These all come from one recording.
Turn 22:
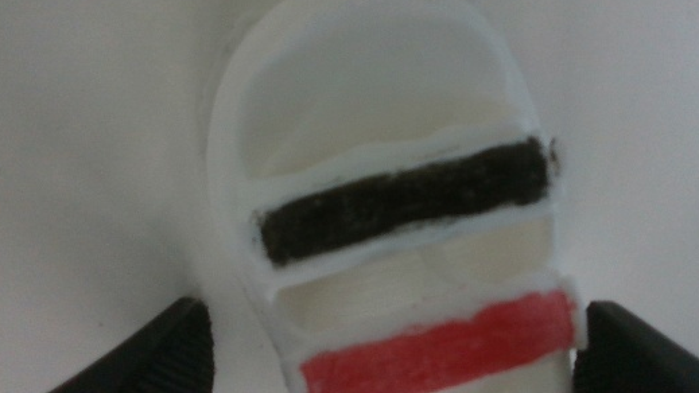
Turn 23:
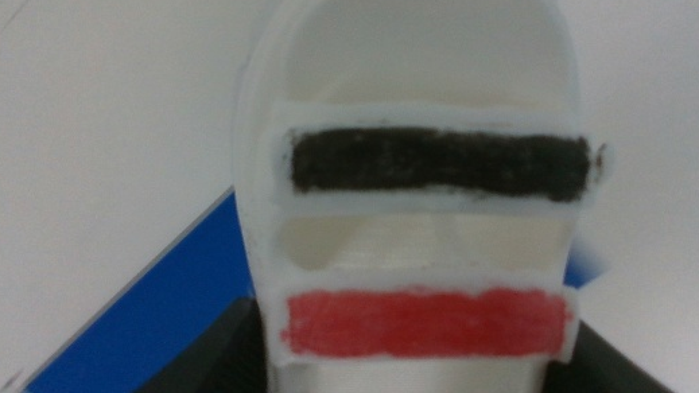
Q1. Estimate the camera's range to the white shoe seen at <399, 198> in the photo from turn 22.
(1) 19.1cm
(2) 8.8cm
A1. 2

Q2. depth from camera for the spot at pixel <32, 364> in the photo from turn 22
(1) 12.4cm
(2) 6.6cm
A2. 1

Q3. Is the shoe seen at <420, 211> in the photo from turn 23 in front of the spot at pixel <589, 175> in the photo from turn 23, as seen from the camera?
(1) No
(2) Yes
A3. 2

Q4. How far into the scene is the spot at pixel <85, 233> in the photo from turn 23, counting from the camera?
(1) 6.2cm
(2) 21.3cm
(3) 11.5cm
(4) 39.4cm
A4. 2

